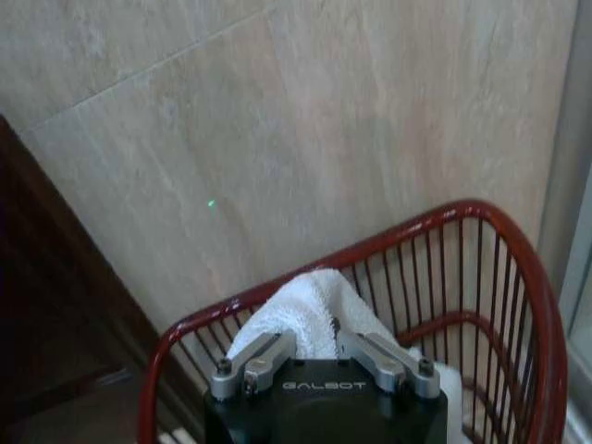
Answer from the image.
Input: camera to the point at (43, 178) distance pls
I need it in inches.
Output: Looks like 11 inches.
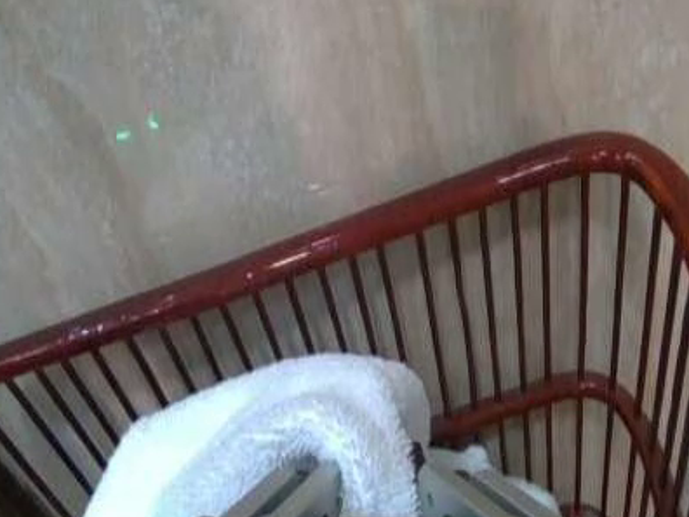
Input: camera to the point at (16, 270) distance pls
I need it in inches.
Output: Looks like 11 inches.
